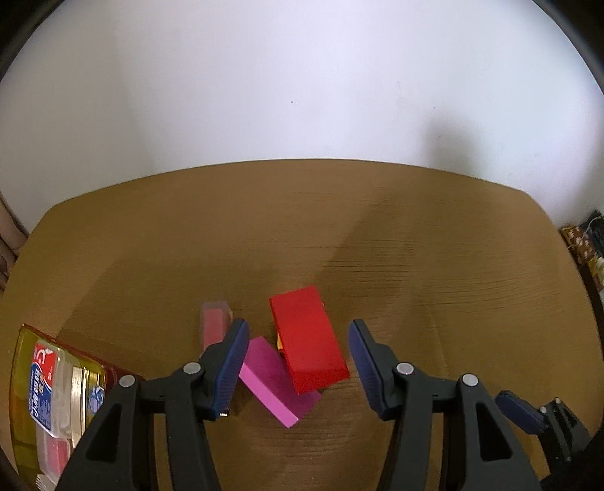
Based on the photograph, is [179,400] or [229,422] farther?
[229,422]

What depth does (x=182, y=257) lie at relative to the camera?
0.823ft

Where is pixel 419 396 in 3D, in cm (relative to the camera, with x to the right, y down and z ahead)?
(4.1, 4.7, 6.0)

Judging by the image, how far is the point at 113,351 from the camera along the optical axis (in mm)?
181

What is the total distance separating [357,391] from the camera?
0.170 m

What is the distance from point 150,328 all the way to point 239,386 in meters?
0.117

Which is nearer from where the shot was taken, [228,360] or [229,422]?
[228,360]

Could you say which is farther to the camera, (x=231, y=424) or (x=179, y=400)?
(x=231, y=424)

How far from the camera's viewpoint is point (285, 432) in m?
0.150

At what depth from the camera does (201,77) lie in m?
0.241

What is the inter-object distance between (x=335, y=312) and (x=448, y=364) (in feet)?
0.435

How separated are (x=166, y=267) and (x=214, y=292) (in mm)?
76

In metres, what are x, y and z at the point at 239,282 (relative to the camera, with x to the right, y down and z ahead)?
(-0.062, 0.025, 0.235)

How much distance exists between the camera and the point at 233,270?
24.3 centimetres

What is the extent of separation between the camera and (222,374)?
74 millimetres

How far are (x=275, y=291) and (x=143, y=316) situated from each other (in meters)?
0.154

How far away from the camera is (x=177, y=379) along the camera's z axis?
6.6 centimetres
